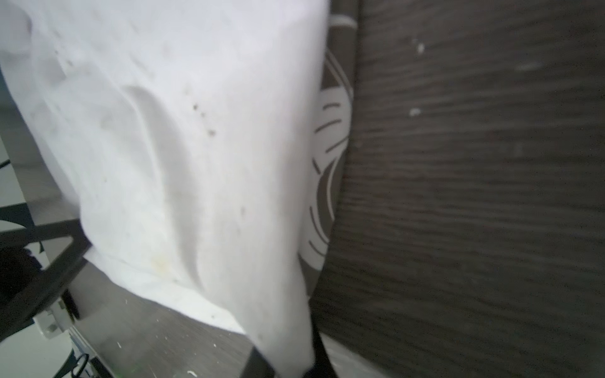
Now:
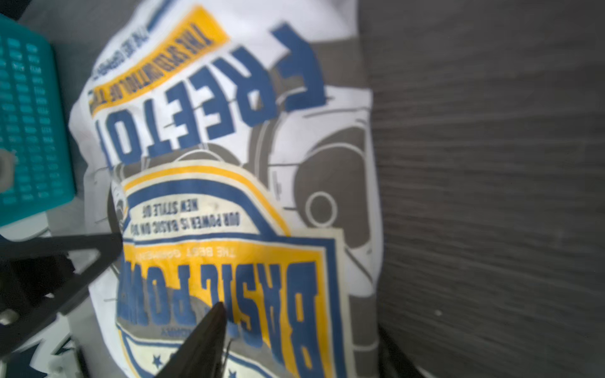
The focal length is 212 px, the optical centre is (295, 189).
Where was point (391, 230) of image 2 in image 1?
moved
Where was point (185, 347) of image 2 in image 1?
moved
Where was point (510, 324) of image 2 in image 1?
moved
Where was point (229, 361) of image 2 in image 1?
moved
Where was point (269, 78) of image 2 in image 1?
out of view
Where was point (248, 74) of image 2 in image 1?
out of view
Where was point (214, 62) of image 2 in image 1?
out of view
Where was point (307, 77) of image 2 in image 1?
out of view
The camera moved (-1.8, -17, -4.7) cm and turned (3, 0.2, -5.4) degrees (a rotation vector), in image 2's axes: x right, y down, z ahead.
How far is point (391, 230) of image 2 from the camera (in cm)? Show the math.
Same point in image 1: it moved, so can't triangulate
Depth ≈ 8.4 cm
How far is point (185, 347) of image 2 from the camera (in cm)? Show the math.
Same point in image 1: it moved, so can't triangulate
Depth ≈ 7.0 cm
